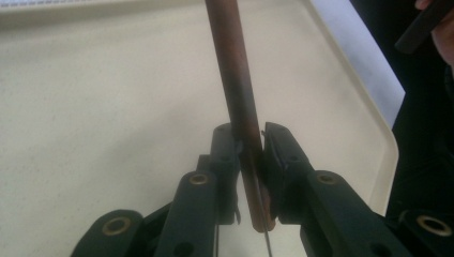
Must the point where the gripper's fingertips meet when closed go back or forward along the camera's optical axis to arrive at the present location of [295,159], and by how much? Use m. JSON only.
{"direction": "back", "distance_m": 0.038}

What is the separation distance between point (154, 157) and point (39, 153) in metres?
0.052

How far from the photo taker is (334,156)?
0.784ft

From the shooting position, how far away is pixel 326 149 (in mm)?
234

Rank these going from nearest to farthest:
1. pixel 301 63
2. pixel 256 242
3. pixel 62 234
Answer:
1. pixel 62 234
2. pixel 256 242
3. pixel 301 63

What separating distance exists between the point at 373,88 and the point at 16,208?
1.440 feet

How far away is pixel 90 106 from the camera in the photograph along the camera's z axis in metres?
0.121

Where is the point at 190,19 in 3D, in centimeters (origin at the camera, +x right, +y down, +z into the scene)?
(-2.9, -8.6, 18.2)

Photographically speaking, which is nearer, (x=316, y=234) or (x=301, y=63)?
(x=316, y=234)

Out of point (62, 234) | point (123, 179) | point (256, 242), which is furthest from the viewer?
point (256, 242)

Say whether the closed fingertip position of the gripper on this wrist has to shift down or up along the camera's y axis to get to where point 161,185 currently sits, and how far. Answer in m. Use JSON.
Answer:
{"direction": "down", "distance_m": 0.024}

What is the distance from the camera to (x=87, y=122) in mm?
118

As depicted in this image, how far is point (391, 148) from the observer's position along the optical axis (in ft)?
1.026

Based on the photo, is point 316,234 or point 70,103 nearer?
point 316,234

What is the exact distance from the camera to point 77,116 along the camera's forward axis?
0.381ft

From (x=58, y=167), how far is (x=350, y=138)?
10.85 inches

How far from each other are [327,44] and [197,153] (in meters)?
0.262

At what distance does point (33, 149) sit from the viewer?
102mm

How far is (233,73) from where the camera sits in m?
0.072

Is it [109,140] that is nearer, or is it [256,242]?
[109,140]

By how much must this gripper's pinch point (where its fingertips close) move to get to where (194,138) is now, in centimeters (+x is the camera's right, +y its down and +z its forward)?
(-3.1, -0.1, 3.8)

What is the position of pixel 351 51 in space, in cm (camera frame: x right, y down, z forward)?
(20.1, -12.4, 37.3)

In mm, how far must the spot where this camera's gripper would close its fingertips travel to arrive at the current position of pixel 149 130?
60

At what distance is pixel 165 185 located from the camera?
0.131m

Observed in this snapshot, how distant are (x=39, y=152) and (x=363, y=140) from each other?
31.3cm

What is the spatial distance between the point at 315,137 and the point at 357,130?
0.311 feet

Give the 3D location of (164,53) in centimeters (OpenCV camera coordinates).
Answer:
(-4.3, -5.2, 15.8)
